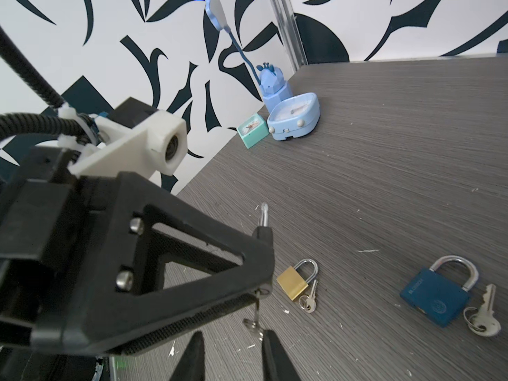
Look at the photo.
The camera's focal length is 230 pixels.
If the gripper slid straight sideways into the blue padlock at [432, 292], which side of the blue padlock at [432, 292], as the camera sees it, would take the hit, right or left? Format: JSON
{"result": "left"}
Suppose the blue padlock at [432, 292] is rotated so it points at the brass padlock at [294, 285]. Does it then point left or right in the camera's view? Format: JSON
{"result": "left"}
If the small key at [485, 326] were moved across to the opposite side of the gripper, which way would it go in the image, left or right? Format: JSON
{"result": "left"}
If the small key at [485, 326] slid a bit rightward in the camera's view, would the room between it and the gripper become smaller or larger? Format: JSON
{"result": "larger"}
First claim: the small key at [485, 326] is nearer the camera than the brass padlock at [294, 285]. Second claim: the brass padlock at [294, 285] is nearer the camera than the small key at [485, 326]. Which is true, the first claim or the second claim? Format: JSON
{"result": "the first claim"}
